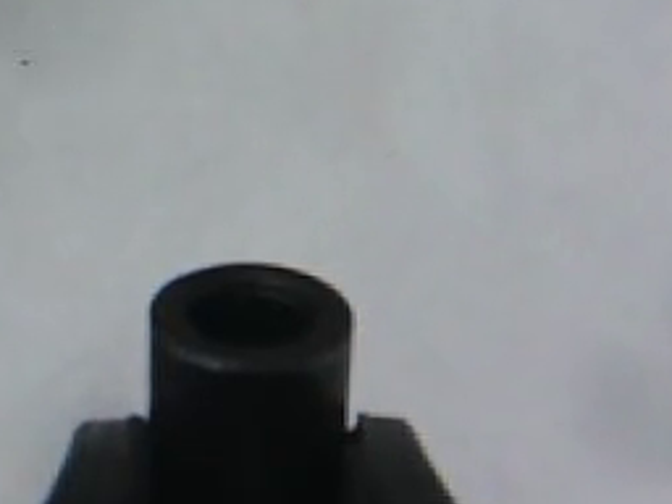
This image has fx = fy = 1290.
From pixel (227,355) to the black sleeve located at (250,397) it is 0.4 centimetres.
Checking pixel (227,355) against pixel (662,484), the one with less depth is pixel (227,355).
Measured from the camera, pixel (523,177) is 32.3 centimetres away.
